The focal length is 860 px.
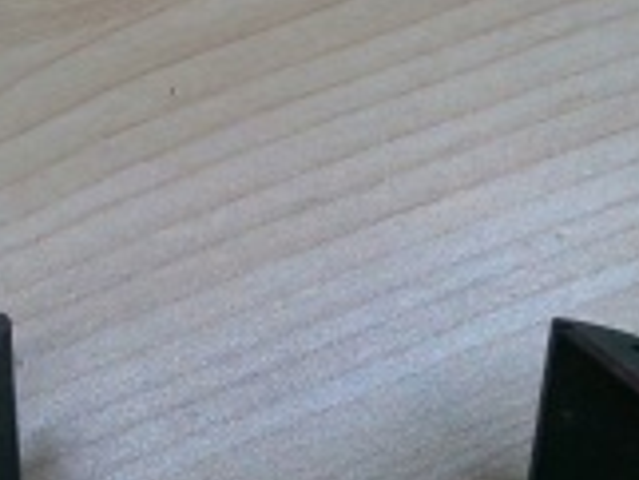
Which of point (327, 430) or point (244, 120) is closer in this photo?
point (327, 430)

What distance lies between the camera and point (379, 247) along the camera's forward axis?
0.127m

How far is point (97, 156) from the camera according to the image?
0.431 ft

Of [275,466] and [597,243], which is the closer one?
[275,466]

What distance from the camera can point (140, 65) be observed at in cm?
14.3

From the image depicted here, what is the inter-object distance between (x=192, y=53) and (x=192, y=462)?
72 mm

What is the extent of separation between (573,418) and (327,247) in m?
0.049

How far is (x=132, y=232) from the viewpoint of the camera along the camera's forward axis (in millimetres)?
124

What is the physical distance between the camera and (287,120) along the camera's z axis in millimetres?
140

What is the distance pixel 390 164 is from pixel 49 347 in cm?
5.9

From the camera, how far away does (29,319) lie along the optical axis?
11.3cm

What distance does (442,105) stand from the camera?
14.5cm

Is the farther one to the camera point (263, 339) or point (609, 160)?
point (609, 160)

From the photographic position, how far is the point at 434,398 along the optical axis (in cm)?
11.4

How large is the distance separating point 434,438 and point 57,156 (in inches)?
2.76

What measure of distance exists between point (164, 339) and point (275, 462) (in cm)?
2.3

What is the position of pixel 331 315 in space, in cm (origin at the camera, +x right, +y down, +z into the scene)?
(0.1, 1.1, 12.0)

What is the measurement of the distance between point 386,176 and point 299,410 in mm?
42

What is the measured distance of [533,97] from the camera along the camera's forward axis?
0.488ft

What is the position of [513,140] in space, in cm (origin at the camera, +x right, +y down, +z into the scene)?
(3.0, -1.5, 14.3)

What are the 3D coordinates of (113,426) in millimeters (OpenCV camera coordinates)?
(-27, 24, 106)
